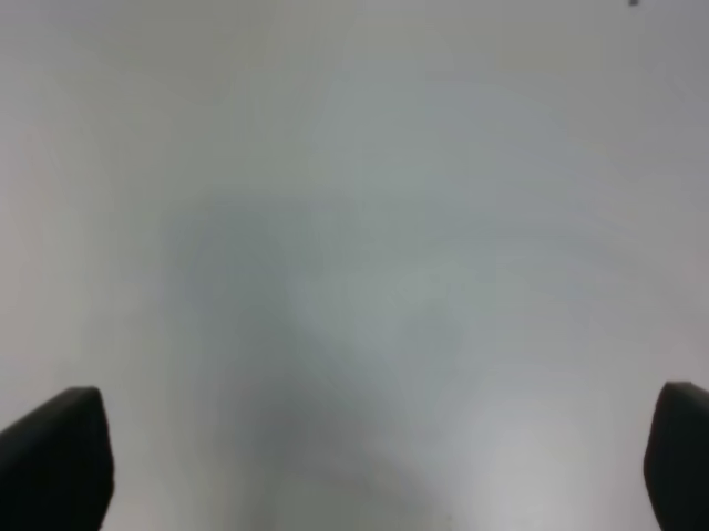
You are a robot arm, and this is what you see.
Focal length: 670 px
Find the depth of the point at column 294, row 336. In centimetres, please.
20.2cm
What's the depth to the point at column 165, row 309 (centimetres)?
20.4cm
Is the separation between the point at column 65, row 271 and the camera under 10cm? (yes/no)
no
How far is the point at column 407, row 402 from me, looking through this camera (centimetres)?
21.0cm
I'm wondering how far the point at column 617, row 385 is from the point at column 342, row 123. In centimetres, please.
10.8cm
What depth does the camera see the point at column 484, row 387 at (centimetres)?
20.2cm
